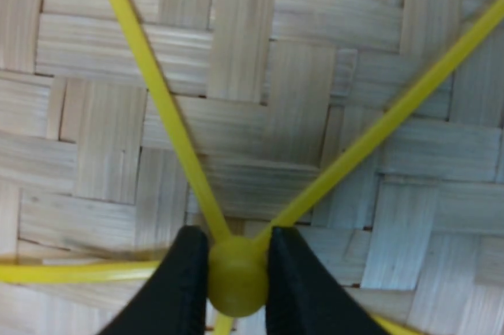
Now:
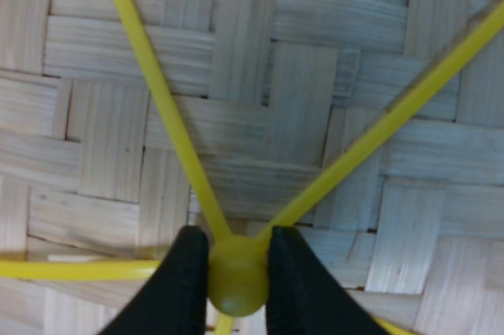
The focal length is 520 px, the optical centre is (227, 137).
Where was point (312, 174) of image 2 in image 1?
moved
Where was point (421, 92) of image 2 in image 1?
moved
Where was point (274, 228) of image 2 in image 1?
on the gripper
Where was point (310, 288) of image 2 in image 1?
on the gripper
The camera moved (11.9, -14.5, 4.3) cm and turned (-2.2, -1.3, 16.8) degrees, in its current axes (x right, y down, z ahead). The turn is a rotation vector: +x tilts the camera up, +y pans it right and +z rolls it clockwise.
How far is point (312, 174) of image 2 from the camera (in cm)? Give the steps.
In image 1: it moved, so can't triangulate
Depth ≈ 12.8 cm
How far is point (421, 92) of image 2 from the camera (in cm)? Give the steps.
In image 1: it moved, so can't triangulate
Depth ≈ 12.5 cm
